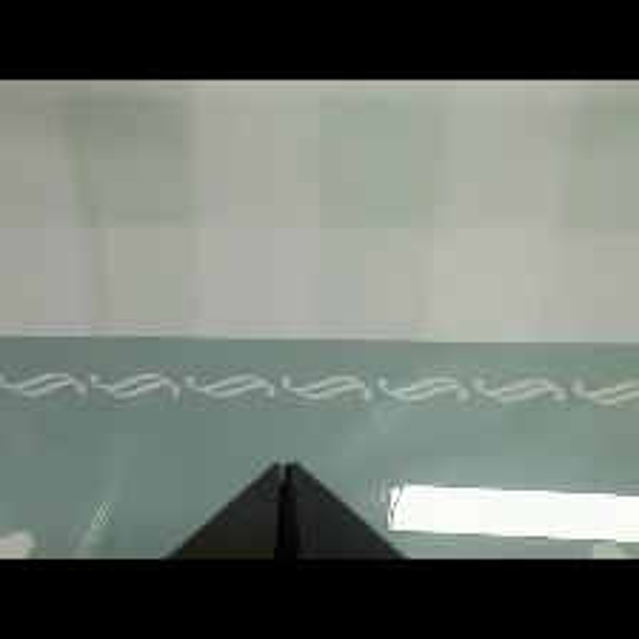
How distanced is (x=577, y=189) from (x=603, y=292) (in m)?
0.042

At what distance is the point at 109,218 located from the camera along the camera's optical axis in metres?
0.239

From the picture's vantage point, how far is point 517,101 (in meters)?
0.220

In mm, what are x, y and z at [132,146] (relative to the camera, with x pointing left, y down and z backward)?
(50, -73, -228)

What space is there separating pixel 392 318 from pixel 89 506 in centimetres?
15.7

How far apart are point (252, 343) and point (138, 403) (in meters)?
0.055

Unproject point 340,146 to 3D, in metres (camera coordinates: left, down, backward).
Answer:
(-0.022, -0.072, -0.227)

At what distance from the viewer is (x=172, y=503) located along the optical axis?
29.0 cm

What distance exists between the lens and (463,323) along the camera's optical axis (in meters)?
0.253

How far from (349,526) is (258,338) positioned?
0.121m

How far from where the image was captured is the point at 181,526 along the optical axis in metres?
0.294

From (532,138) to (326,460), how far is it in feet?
0.484

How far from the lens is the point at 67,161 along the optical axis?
0.755 ft

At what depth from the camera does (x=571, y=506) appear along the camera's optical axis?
0.936 feet

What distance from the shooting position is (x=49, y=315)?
25.5 cm

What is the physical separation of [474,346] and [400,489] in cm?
7.2

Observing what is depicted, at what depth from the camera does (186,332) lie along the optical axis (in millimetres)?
257

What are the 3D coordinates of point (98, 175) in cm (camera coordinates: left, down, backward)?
(6.3, -6.4, -23.2)
